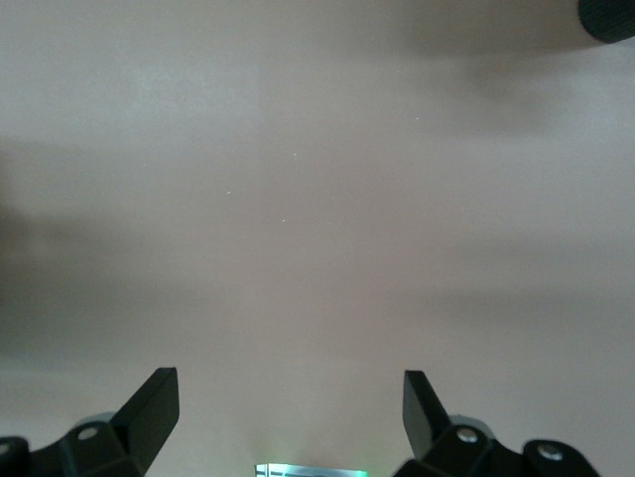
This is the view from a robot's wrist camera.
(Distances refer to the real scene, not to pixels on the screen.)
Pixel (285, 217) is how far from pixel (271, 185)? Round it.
5 cm

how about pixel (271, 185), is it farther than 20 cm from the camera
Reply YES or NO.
YES

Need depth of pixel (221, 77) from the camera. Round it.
52 cm

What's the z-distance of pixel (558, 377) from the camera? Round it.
59 cm

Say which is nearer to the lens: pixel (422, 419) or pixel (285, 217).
Pixel (422, 419)

